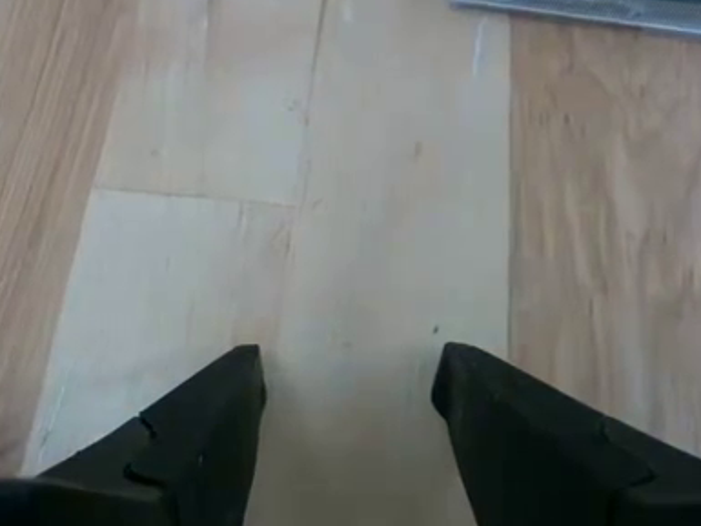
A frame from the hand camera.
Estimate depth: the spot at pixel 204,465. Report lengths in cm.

The spot at pixel 204,465 sits about 6.7 cm away.

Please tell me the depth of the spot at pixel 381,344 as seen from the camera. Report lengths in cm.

It's 11.1 cm away.

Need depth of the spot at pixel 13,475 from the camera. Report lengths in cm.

Estimated at 10.0 cm.

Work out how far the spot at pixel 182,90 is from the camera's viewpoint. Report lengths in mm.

I'd estimate 126 mm.

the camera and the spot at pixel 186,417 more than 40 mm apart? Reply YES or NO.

YES.

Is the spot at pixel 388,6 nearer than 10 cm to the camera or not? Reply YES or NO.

NO.

